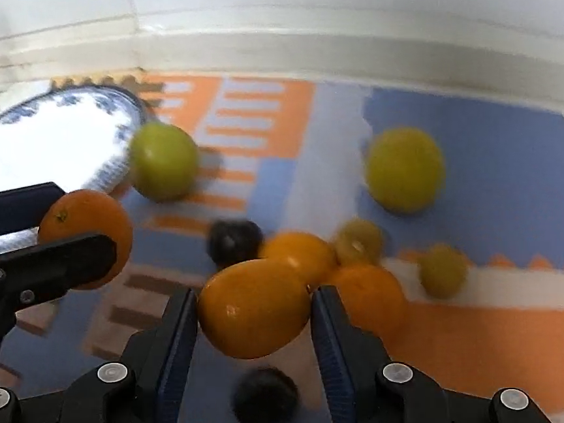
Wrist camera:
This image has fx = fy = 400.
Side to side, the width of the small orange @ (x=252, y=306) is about 3.3 cm.
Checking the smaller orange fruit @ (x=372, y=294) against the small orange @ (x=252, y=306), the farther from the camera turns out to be the smaller orange fruit.
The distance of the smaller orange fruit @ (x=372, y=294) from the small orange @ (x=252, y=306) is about 7.1 cm.
